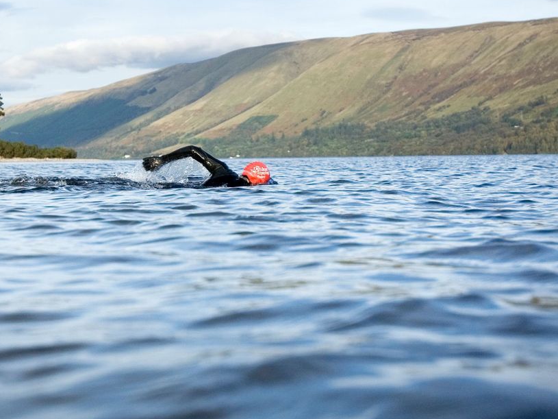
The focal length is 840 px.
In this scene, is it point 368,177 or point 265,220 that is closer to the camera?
point 265,220

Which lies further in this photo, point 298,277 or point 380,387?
point 298,277

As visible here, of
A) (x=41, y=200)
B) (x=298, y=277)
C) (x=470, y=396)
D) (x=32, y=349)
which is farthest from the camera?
(x=41, y=200)

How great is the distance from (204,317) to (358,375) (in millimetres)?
2152

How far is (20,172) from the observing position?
70.5 metres

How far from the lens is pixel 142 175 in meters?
34.1

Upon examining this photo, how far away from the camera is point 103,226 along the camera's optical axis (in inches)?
606

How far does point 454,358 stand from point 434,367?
321 millimetres

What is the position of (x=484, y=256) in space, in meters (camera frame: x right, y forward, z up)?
(2.67, 11.43, -0.61)

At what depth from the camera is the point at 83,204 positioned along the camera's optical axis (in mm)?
21316

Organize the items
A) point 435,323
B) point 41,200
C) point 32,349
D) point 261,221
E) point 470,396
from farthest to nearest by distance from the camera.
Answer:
point 41,200 → point 261,221 → point 435,323 → point 32,349 → point 470,396

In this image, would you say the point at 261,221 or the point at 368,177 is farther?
the point at 368,177

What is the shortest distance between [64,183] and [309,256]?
23.0 metres

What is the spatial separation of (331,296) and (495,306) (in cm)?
151

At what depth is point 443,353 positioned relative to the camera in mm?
5943

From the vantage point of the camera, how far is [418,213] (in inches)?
774

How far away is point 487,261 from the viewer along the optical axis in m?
11.0

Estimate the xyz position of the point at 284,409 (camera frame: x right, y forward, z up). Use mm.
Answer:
(20, 4559, -1061)

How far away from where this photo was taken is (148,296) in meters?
8.20

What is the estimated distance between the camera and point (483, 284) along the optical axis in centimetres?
907

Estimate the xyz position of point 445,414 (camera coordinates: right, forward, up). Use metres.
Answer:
(0.85, 4.55, -1.06)

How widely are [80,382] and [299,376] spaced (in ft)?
4.38

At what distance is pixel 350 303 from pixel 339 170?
227ft
